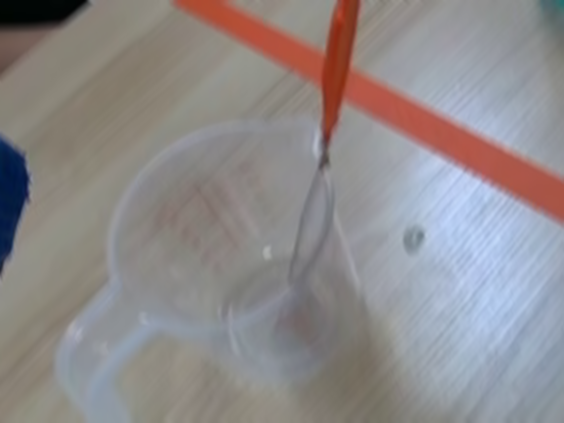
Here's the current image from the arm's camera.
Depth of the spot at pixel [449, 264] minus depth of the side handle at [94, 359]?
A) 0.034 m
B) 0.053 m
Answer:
B) 0.053 m
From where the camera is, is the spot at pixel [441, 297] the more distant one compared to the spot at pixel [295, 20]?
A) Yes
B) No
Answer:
B) No
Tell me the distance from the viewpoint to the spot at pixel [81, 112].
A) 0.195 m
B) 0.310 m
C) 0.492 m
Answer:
C) 0.492 m
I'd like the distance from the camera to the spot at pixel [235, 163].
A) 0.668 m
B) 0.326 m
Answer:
B) 0.326 m
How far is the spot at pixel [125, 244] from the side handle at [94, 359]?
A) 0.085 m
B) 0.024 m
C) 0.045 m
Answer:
C) 0.045 m
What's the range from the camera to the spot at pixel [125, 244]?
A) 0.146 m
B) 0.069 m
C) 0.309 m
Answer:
C) 0.309 m
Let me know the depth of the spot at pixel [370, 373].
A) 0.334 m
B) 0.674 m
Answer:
A) 0.334 m
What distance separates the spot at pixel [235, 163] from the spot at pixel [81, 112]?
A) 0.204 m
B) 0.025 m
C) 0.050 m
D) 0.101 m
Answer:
A) 0.204 m
